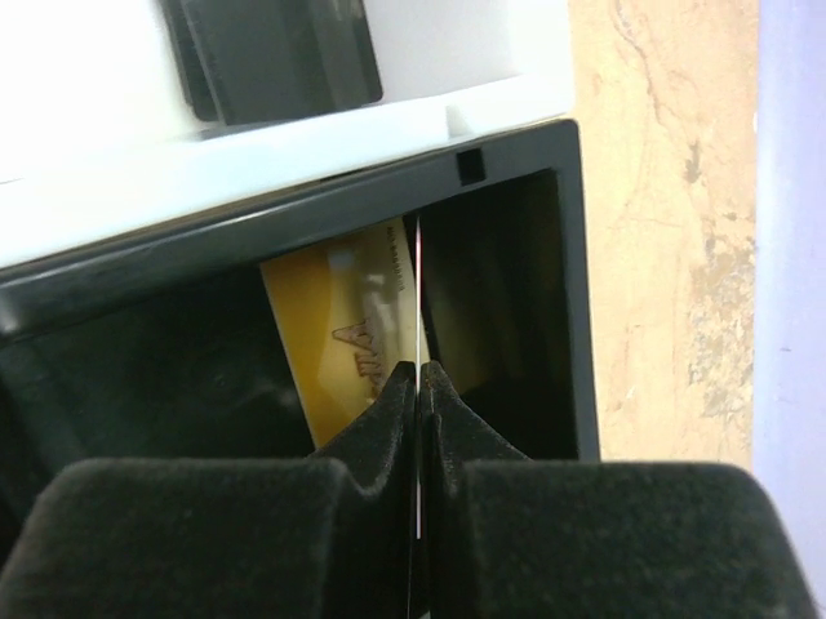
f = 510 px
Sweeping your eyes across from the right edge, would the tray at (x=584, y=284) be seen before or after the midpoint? before
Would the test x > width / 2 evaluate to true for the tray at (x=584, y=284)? yes
